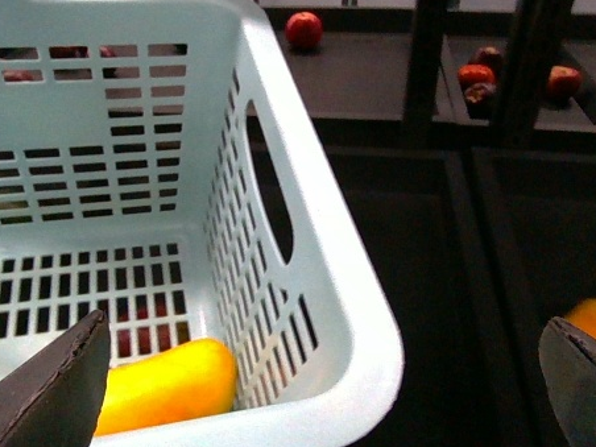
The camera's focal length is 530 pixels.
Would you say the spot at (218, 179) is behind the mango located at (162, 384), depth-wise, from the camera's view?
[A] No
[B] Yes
B
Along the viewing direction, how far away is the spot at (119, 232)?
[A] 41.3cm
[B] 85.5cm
A
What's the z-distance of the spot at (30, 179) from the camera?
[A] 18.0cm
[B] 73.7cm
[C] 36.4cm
C
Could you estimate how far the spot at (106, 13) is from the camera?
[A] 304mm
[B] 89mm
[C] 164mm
A
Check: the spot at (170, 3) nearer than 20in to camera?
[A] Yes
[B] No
A
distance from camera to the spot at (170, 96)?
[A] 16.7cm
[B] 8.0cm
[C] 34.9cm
C
